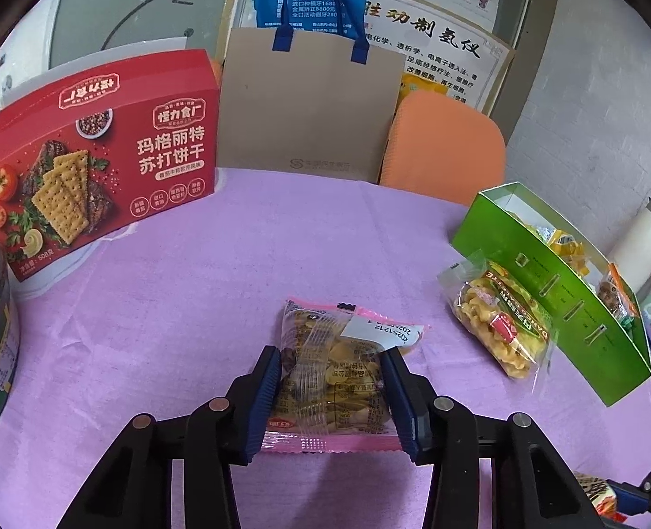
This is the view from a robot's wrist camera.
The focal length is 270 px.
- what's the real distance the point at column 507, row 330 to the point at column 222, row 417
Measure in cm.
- 17.6 cm
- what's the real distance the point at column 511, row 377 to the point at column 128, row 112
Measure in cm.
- 34.6 cm
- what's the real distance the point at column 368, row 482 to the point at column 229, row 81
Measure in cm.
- 67.6 cm
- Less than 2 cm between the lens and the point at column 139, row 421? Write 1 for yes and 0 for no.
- 0
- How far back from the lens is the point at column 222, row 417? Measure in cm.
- 6.6 cm
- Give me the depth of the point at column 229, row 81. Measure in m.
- 0.476 m
